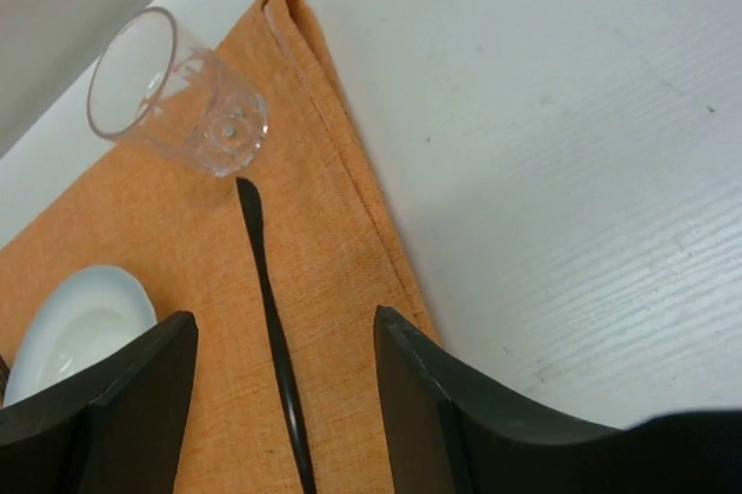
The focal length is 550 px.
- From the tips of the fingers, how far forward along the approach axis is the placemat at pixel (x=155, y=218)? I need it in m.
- It's 0.201 metres.
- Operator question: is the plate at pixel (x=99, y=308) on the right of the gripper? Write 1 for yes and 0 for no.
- 0
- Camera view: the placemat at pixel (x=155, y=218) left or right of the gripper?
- The placemat at pixel (x=155, y=218)? left.
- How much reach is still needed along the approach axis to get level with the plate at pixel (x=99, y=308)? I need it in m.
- Looks like 0.131 metres.
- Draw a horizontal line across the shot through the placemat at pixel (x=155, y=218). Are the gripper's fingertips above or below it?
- In the shot, the gripper's fingertips are below the placemat at pixel (x=155, y=218).
